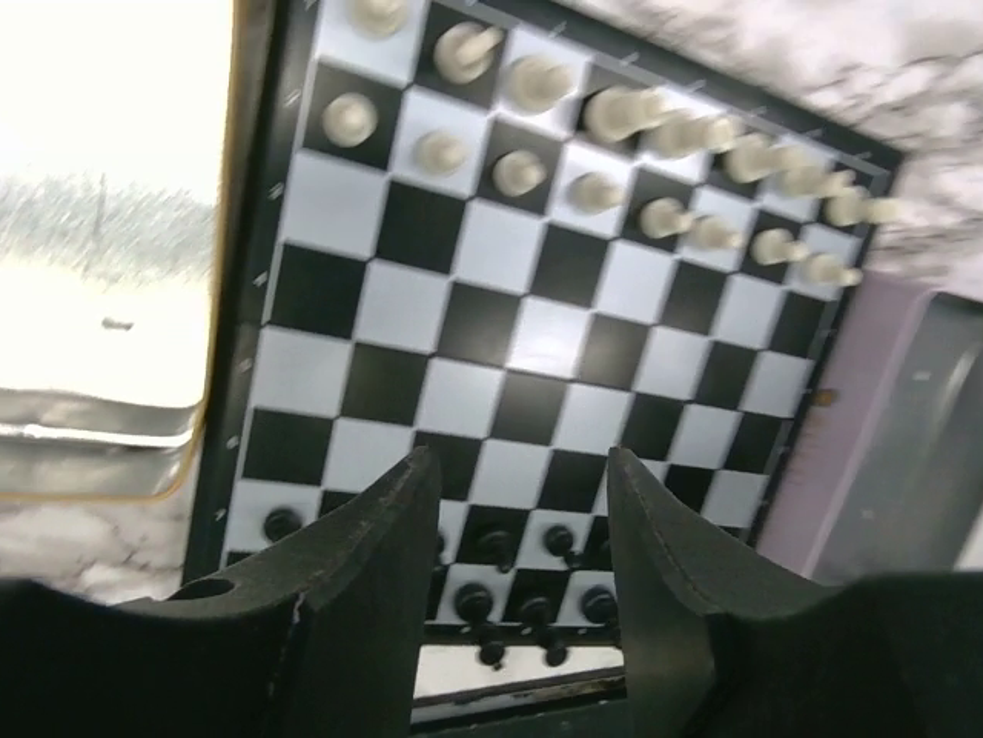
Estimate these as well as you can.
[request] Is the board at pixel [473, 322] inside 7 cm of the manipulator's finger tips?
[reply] No
